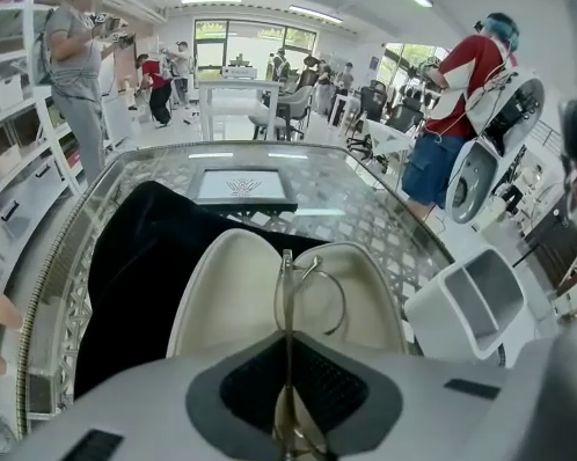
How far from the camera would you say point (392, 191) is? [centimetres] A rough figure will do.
37 cm.
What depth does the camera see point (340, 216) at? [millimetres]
276 mm.
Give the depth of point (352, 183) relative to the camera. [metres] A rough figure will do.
0.36 m.
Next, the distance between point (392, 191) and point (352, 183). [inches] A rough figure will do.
4 in.
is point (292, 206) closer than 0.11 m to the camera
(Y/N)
N.
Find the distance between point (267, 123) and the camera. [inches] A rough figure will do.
53 in.
